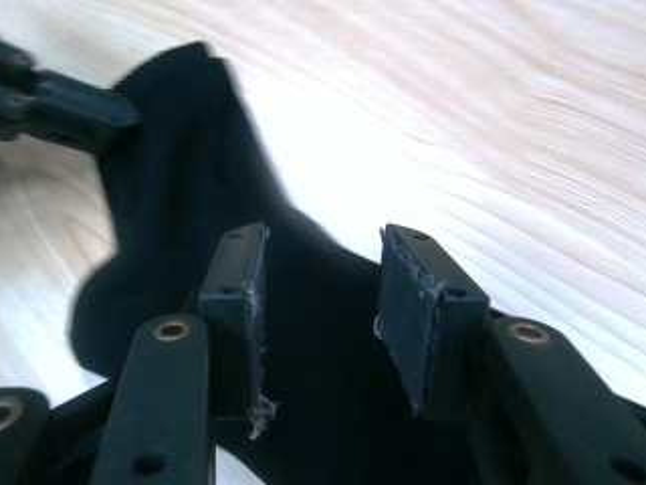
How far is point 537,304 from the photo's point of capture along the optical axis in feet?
0.536

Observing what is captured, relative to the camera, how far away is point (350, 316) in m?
0.159

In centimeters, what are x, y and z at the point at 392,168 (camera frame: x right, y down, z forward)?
(2.9, -3.1, 18.9)

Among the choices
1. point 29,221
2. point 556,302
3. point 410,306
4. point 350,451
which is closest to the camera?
point 410,306

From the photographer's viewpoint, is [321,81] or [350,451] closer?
[350,451]

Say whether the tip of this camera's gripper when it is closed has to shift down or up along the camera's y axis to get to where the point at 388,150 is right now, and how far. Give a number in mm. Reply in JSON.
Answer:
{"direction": "up", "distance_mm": 46}

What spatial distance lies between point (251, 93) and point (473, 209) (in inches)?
4.50

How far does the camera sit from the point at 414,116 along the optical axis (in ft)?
0.655

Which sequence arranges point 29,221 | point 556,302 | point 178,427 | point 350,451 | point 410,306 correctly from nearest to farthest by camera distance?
point 178,427 < point 410,306 < point 350,451 < point 556,302 < point 29,221

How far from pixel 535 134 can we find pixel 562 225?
4.3 cm

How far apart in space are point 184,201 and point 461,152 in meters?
0.119

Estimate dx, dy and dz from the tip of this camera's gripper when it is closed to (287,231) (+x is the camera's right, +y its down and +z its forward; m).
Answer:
(-0.012, -0.011, 0.062)

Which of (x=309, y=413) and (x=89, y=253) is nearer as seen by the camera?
(x=309, y=413)

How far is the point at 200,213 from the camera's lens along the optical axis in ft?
0.591

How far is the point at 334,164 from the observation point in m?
0.191

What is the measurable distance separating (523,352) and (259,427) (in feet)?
0.290

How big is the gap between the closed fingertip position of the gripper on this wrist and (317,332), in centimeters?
5.1

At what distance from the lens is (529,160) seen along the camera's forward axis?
0.618ft

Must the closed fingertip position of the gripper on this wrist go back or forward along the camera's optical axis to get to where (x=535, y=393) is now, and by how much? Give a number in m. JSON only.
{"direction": "back", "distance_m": 0.054}

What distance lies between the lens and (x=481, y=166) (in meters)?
0.188

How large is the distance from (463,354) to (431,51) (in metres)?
0.179

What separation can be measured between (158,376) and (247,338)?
18 mm

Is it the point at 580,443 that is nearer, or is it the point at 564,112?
the point at 580,443

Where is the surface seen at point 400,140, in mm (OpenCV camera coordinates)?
(33, -44, 195)

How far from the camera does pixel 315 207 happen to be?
0.598ft

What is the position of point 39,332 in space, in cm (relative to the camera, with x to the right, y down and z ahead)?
(-11.2, 3.6, 16.2)

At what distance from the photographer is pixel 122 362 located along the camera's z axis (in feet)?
0.511
